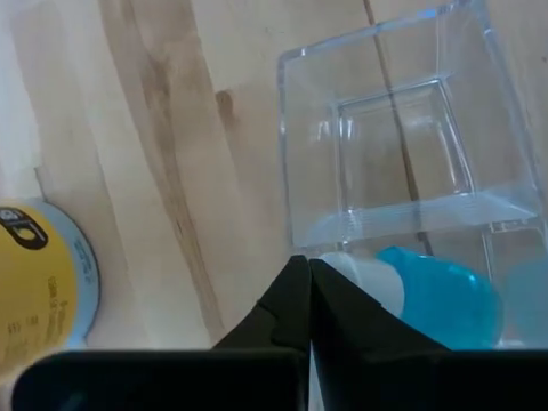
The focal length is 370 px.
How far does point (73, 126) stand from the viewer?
9.88 inches

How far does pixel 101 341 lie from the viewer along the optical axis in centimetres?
25.8

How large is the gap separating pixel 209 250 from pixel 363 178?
0.329 ft

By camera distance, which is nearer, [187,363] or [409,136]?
[187,363]

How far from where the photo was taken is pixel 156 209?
0.235m

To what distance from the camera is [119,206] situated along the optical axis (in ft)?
0.799

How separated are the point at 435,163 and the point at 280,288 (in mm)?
141

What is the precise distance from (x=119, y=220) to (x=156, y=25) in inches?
4.97

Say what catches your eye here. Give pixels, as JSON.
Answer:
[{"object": "see-through toothbrushing station", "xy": [408, 171]}]

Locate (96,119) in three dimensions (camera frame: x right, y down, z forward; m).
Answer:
(-0.119, -0.057, 0.245)

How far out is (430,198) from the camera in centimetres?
19.2

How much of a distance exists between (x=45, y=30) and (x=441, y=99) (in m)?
0.254

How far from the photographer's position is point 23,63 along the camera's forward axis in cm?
25.1

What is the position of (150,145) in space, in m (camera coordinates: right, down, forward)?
(-0.079, -0.038, 0.234)

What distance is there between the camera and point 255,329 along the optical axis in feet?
0.212

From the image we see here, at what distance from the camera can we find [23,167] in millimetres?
258

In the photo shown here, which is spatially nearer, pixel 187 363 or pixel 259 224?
pixel 187 363
